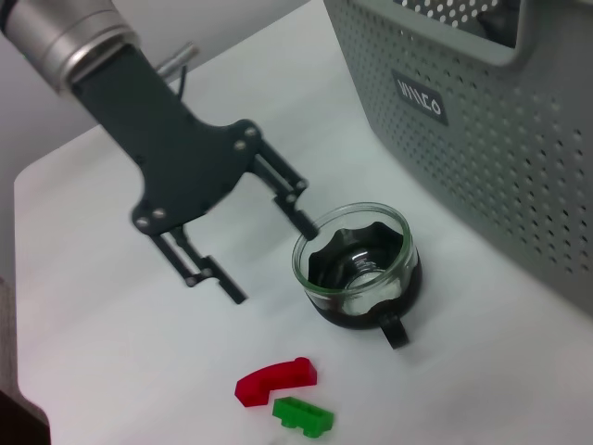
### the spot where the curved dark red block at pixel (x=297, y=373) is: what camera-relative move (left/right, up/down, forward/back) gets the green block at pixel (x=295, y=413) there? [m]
right by 0.001 metres, then up by 0.017 metres, then forward by 0.019 metres

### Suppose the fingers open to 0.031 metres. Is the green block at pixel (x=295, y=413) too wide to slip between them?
nope

